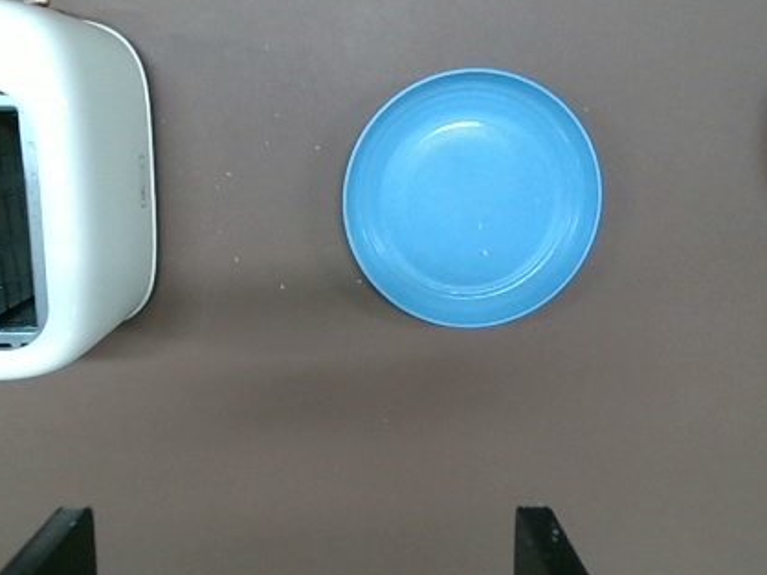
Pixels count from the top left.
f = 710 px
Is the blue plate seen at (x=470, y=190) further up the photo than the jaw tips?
yes

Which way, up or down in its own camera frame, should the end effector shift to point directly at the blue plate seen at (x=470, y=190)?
up

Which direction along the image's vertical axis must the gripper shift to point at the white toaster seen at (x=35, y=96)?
up

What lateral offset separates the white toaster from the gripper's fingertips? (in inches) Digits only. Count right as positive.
-6.5

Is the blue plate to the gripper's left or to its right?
right

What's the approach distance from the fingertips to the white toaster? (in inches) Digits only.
9.4

